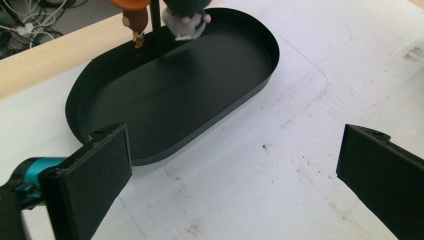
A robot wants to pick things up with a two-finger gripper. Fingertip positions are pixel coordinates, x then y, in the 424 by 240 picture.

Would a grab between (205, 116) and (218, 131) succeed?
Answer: Yes

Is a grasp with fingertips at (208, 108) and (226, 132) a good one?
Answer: Yes

